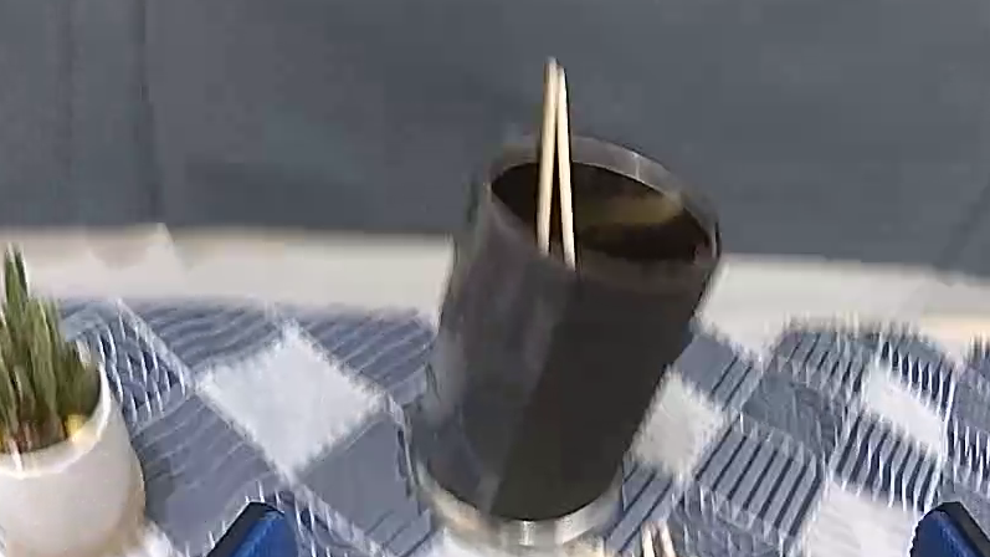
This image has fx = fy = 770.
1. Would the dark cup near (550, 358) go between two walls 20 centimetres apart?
yep
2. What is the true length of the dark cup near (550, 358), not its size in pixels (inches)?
7 inches
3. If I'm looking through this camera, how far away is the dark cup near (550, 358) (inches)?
11 inches
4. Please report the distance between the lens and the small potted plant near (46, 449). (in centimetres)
23 centimetres
